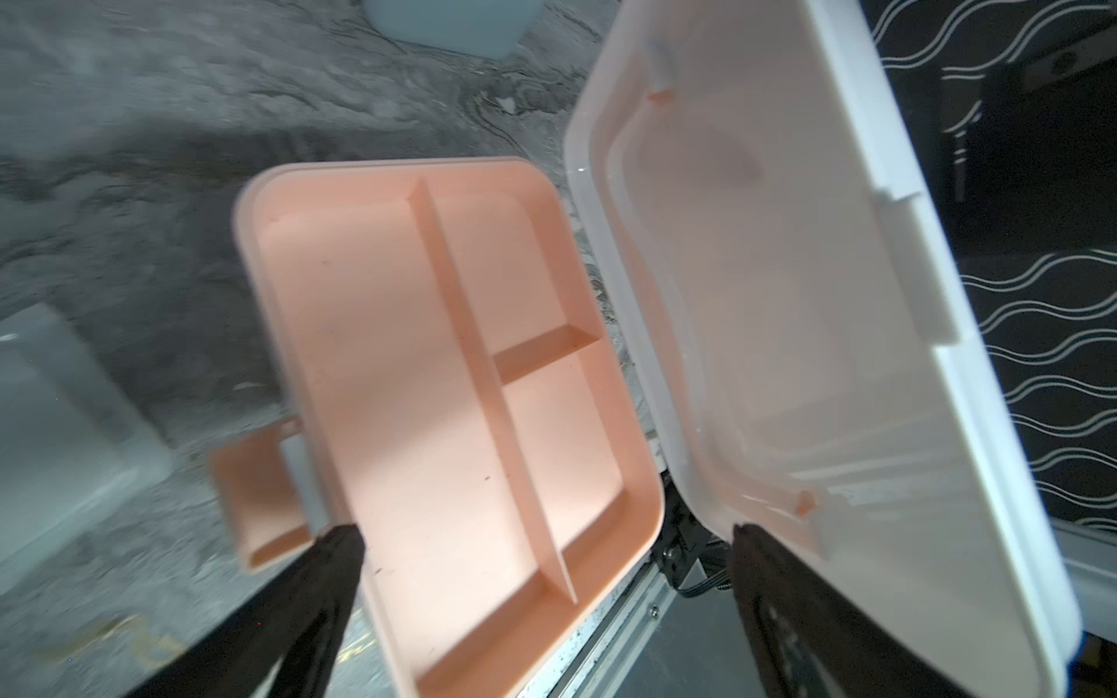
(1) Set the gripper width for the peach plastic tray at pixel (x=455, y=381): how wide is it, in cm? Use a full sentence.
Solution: For the peach plastic tray at pixel (x=455, y=381), the width is 15.3 centimeters.
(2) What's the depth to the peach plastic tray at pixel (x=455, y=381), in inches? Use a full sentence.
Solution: In this image, the depth of the peach plastic tray at pixel (x=455, y=381) is roughly 7.7 inches.
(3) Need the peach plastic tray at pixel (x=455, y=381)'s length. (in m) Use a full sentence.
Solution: The estimate for the length of the peach plastic tray at pixel (x=455, y=381) is 0.217 meters.
